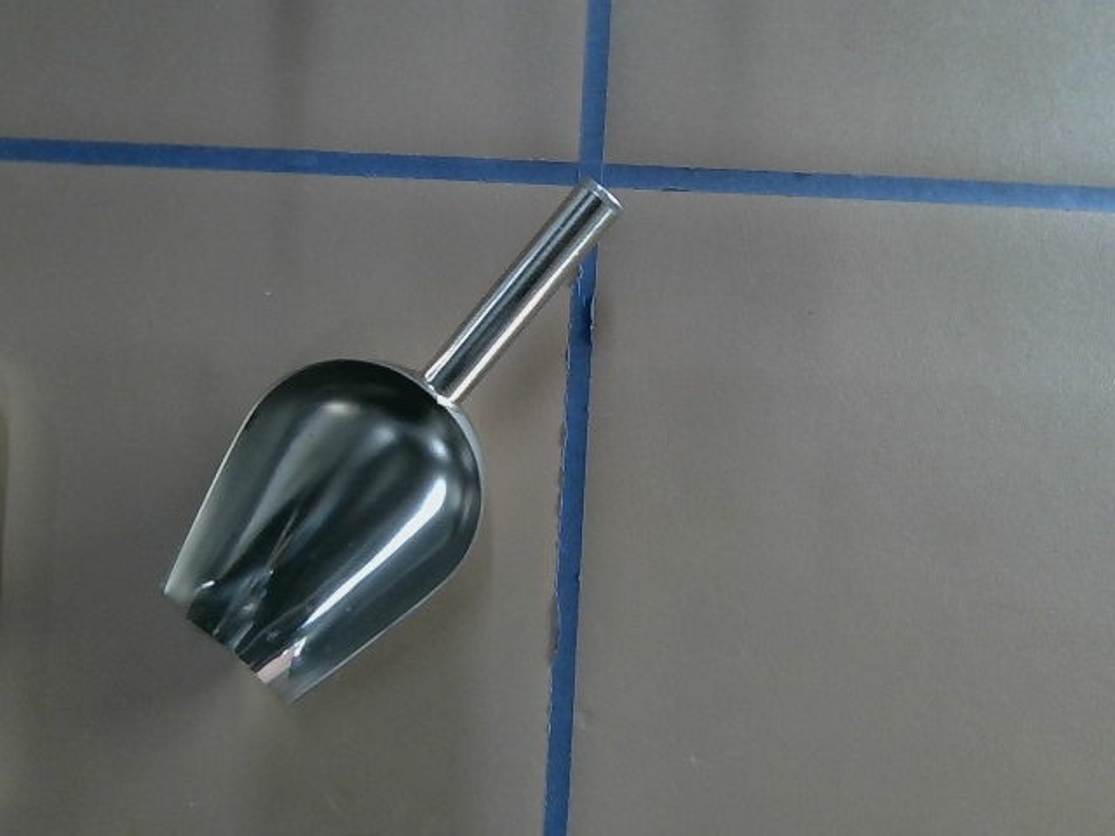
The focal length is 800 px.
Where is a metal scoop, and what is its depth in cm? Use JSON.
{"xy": [338, 514], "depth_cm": 31.0}
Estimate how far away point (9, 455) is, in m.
0.349
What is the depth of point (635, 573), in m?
0.346
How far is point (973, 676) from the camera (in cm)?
34.5
